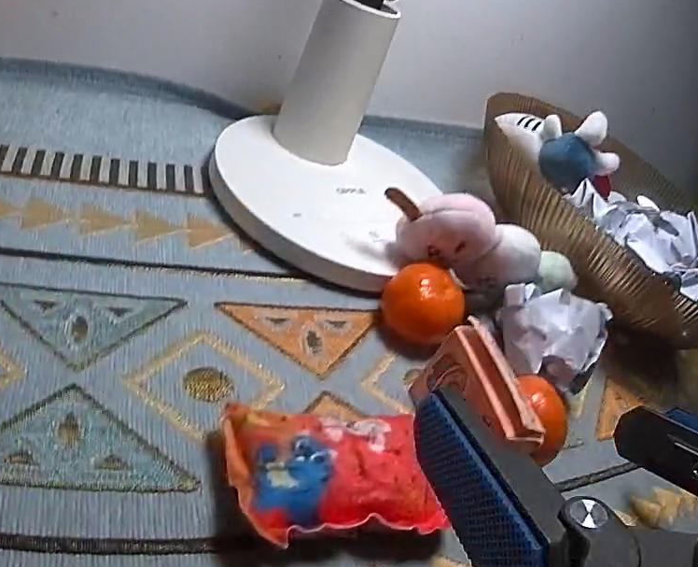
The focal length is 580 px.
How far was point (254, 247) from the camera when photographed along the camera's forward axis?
287mm

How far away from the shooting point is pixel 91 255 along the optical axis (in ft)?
0.771

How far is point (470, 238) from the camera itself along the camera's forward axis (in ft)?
0.880

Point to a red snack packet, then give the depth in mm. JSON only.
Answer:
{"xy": [328, 481], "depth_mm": 176}

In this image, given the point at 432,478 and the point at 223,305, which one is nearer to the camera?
the point at 432,478

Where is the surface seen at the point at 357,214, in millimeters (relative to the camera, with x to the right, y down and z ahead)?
(5, -38, 319)

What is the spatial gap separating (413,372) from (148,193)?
16.2 cm

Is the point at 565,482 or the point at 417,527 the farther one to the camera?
the point at 565,482

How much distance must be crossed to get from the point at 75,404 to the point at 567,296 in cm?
21.9

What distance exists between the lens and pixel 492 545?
8.7 centimetres

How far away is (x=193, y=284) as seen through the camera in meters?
0.249

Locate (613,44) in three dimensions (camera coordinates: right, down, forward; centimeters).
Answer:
(26.4, -20.9, 47.0)

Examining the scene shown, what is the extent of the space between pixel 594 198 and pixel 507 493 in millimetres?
284

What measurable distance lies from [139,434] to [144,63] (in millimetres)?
265

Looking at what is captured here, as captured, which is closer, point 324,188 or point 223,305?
point 223,305

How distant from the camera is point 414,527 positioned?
0.606 feet

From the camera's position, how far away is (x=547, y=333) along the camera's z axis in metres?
0.258

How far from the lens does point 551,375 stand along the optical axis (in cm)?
26.3
